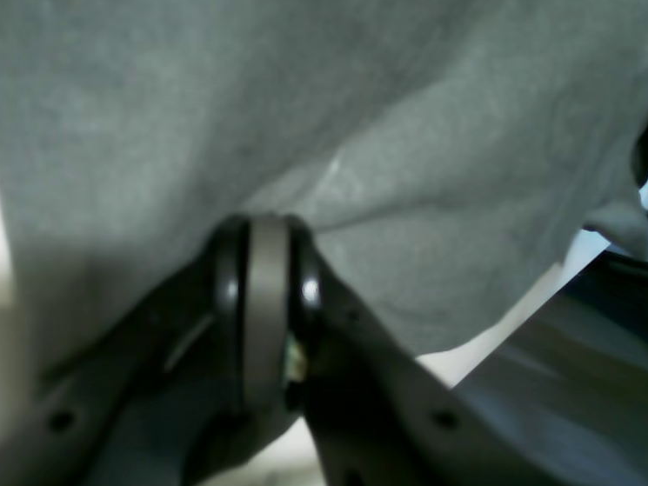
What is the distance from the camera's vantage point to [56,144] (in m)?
0.08

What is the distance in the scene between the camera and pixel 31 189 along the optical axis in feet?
0.27

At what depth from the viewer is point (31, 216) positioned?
0.08 metres

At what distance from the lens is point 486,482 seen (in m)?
0.06

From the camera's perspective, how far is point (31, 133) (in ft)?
0.26

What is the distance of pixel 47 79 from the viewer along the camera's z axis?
0.08 m

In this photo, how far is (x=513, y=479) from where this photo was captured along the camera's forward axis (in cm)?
5.8
